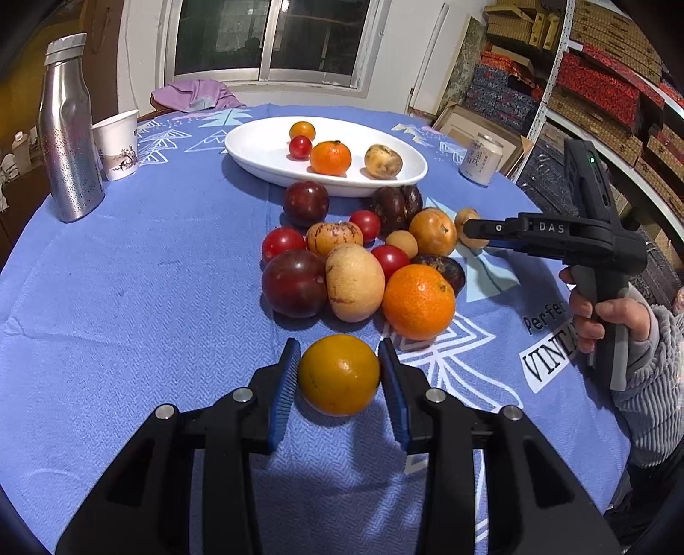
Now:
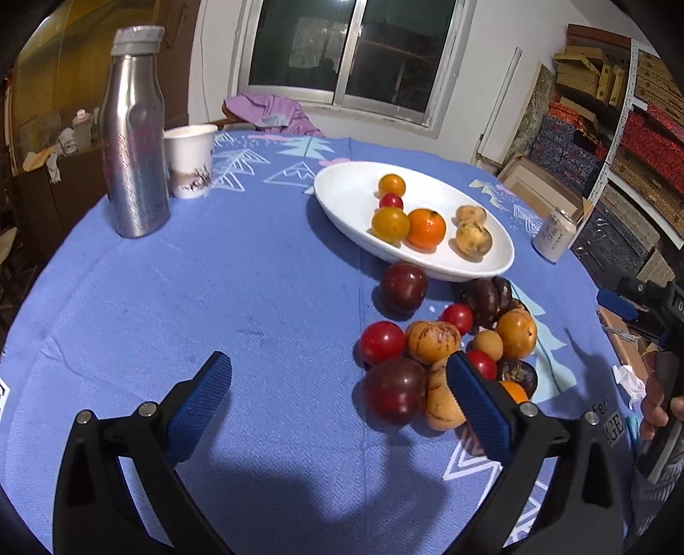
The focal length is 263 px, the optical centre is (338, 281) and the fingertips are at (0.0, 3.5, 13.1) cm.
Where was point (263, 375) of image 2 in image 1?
[179, 293]
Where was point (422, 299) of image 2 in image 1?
[325, 212]
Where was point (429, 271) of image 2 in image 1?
[329, 186]
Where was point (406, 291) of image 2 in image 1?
[306, 204]
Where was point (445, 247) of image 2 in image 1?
[355, 173]
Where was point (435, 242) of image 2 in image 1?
[343, 168]
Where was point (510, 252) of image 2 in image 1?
[422, 168]
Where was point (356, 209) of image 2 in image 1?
[265, 153]
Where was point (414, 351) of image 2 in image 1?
[314, 249]
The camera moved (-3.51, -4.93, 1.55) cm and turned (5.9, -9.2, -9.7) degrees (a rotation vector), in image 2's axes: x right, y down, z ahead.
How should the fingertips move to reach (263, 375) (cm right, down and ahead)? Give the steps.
In image 1: (179, 293)
Lens distortion: too large to triangulate
Depth by eye ≈ 15.1 cm
Right of the camera ≈ -4.6 cm
Down from the camera ≈ 5.8 cm
Offset = (right, down, depth) - fingertips = (-4.6, 5.8, 15.1) - (0.0, 3.5, 13.1) = (-4.6, 2.3, 2.0) cm
If I closed now, would that point be between the fingertips? no
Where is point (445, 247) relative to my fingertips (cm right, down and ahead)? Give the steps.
In image 1: (355, 173)
Lens distortion: too large to triangulate
Depth by eye ≈ 28.4 cm
Right of the camera ≈ 12.4 cm
Down from the camera ≈ -3.9 cm
Offset = (right, down, depth) - fingertips = (12.4, -3.9, 28.4) - (0.0, 3.5, 13.1) = (12.4, -7.4, 15.3) cm
If I closed now, would that point be between the fingertips? no
